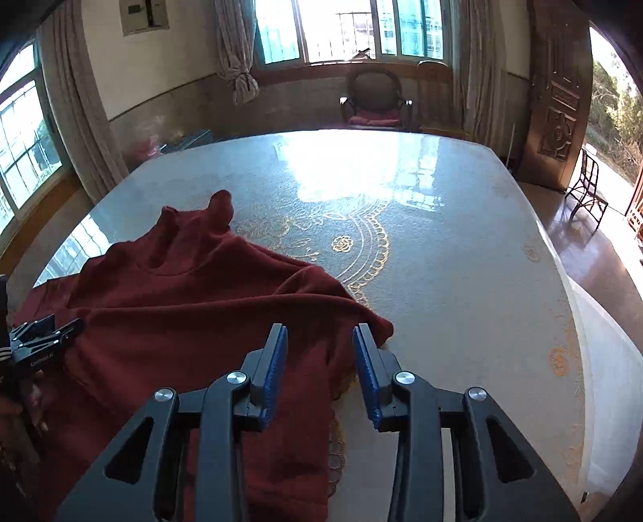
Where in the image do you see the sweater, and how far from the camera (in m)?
[181, 304], 0.203 m

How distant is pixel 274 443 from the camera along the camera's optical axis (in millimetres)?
117

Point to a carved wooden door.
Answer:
(558, 120)

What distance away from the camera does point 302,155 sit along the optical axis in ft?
1.232

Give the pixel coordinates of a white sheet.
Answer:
(603, 381)

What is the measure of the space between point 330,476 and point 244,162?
44.1 cm

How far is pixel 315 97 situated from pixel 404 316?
101.17 inches

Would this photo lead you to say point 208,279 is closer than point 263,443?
No

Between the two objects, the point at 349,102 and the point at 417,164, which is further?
the point at 349,102

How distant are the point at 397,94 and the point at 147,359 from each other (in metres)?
2.521

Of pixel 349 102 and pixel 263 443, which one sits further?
pixel 349 102

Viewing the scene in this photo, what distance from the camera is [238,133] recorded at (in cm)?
241.5

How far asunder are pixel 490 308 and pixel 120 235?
19.78 inches

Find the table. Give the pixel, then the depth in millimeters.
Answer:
(442, 261), 205 millimeters

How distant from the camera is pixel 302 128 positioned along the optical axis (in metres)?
2.307

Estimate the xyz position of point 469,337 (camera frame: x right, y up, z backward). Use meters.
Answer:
(0.115, -0.049, -0.156)

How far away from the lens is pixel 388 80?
5.617 ft

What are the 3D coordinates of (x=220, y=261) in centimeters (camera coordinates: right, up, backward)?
(-8.7, 1.0, -21.3)

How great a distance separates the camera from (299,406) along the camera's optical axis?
0.417ft

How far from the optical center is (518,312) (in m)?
0.158

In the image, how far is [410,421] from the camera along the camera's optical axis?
2.16 inches
